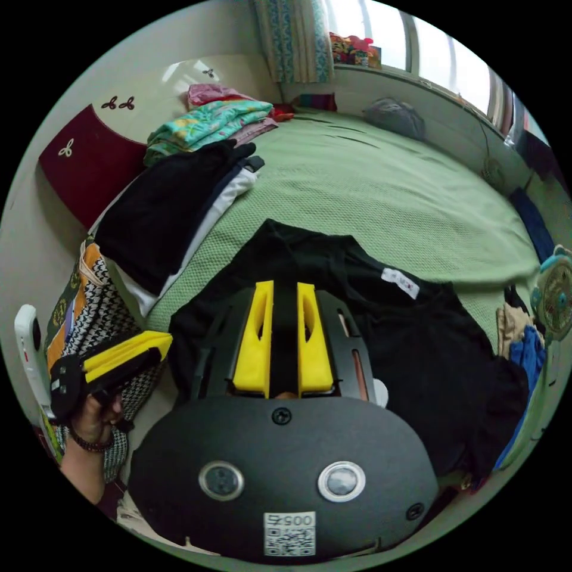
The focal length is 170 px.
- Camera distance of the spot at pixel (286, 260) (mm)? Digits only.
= 244
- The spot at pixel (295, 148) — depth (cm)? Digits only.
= 45.3
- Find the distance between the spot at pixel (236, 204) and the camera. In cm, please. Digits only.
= 32.1
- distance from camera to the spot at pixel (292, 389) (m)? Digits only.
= 0.185
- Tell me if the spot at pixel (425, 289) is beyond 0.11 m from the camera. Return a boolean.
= true
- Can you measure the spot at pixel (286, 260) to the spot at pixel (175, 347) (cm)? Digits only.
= 22.4
